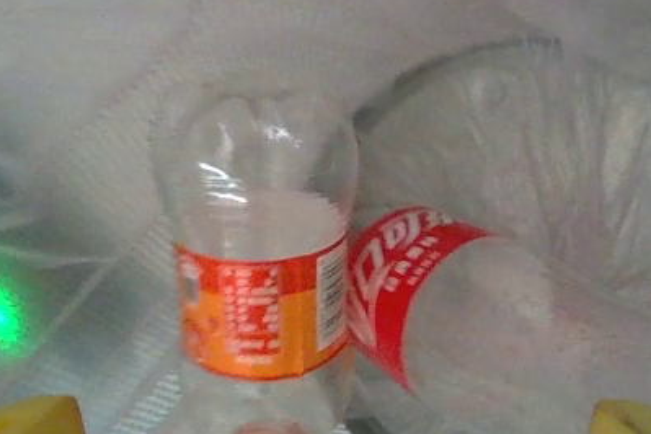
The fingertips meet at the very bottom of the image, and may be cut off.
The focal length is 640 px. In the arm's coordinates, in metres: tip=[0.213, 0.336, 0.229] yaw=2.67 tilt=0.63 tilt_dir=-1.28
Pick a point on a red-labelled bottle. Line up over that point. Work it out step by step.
Red-labelled bottle: pixel (493, 317)
Going straight down, the gripper lands at: (498, 304)
Error right in the picture ~ -0.001 m
Error up in the picture ~ -0.004 m
Picture right, in the arm's axes = (cos(yaw), sin(yaw)) = (cos(2.67), sin(2.67)) = (-0.891, 0.454)
Picture up, in the arm's axes = (-sin(yaw), cos(yaw)) = (-0.454, -0.891)
Move = error right * picture right + error up * picture up = -0.001 * (-0.891, 0.454) + (-0.004) * (-0.454, -0.891) = (0.003, 0.003) m
Goal = tip + move = (0.213, 0.336) + (0.003, 0.003) = (0.216, 0.339) m
Distance to move = sqrt(0.003**2 + 0.003**2) = 0.004 m
Lined up to begin with (within 0.02 m)? 0.004 < 0.02, so yes
